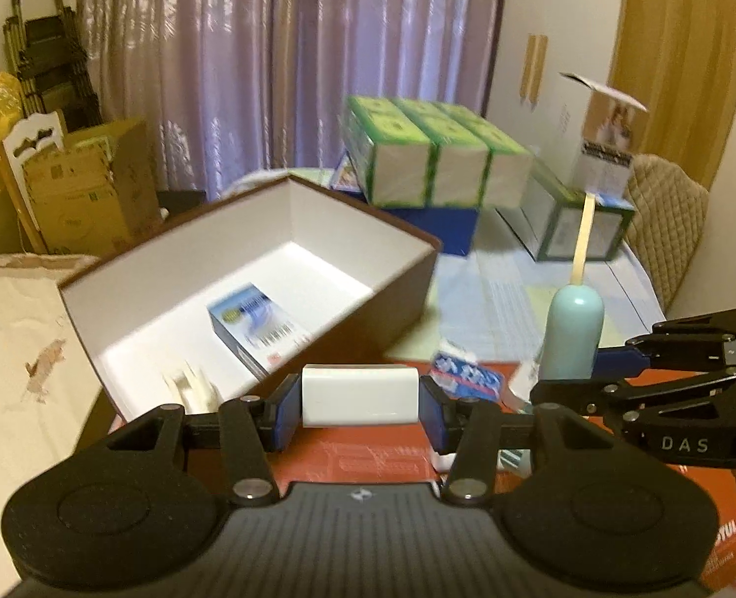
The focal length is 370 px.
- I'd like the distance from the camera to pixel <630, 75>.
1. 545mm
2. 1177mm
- 1
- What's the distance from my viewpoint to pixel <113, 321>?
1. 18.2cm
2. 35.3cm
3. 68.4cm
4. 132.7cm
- 2
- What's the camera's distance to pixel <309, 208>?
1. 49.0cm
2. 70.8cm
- 1
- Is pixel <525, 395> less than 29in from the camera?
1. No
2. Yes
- 2
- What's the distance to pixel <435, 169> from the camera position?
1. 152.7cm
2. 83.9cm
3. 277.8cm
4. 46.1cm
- 4
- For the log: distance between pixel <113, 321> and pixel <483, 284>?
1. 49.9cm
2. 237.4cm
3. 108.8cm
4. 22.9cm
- 1
